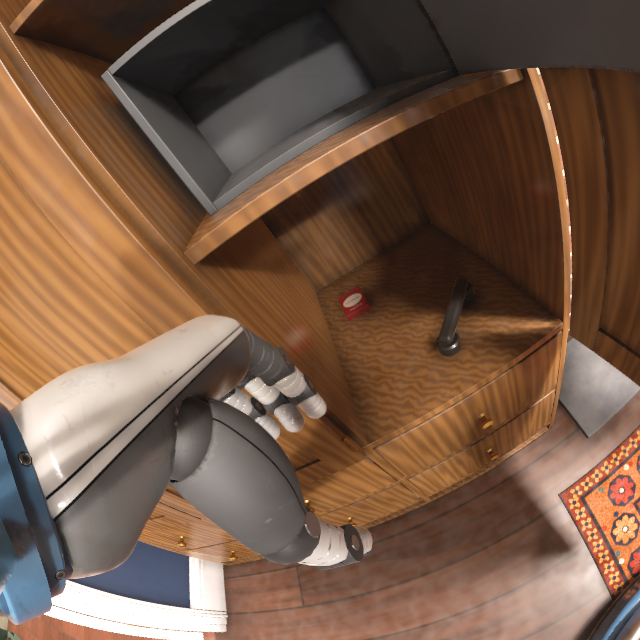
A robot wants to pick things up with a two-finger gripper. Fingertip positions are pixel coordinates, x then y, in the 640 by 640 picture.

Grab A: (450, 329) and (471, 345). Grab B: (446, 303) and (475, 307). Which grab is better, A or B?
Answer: B

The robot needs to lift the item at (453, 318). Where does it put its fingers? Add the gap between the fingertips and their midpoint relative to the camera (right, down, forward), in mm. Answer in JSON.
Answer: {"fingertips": [[438, 323], [475, 307]], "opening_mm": 83, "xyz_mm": [276, -9, 582]}

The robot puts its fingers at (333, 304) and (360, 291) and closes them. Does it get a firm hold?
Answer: No

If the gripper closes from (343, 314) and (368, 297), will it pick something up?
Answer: Yes

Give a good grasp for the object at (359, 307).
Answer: [[341, 312], [369, 295]]

